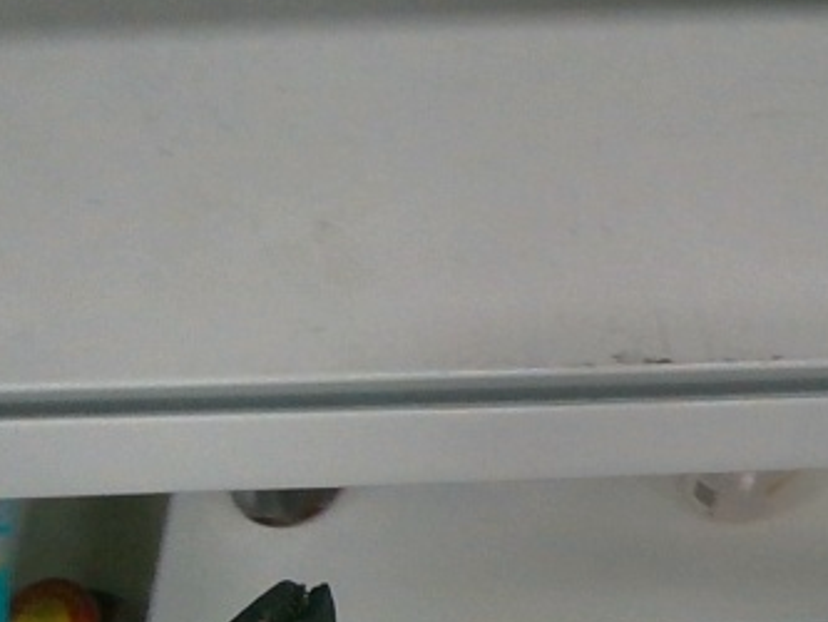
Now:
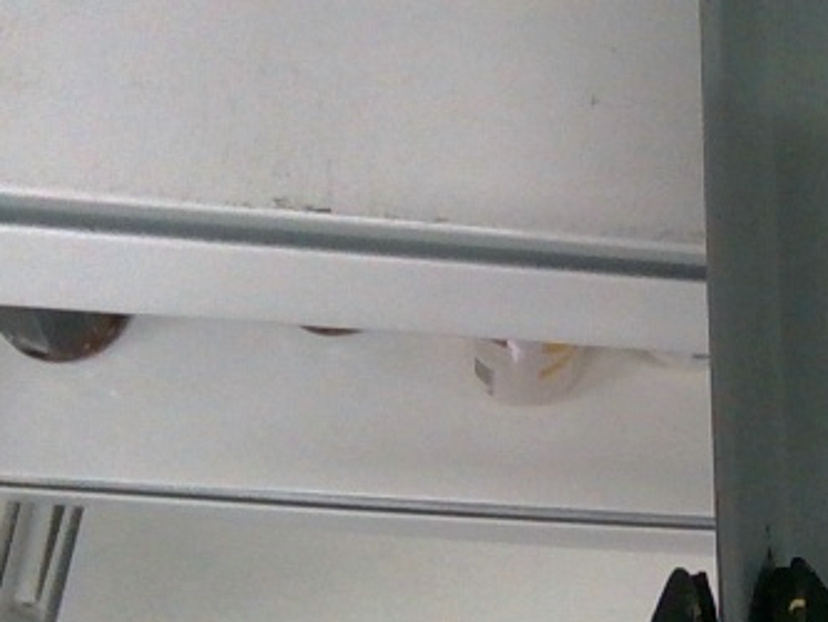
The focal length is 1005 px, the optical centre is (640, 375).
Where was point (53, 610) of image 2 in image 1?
out of view
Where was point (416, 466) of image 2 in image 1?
[642, 603]
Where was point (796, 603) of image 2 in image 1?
on the gripper
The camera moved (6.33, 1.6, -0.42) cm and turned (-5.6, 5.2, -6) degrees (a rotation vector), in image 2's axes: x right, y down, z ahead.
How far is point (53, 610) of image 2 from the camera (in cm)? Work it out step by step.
Match in image 1: out of view, so can't triangulate
Estimated depth ≈ 73.3 cm
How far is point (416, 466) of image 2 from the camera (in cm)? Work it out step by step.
Match in image 1: (642, 603)
Lens distortion: small
Without the rotation = (642, 603) rotated by (5.6, -5.2, 6) degrees = (533, 497)
Disparity in x = 533 - 416 = 117 px
Pixels from centre = 533 - 640 = -107 px
Depth = (focal length × move right - pixels from centre × move ahead) / disparity = (1005 × 6.33 - (-107) × (-0.42)) / 117 = (6361.65 - 44.94) / 117 = 6316.71 / 117 = 54.0 cm
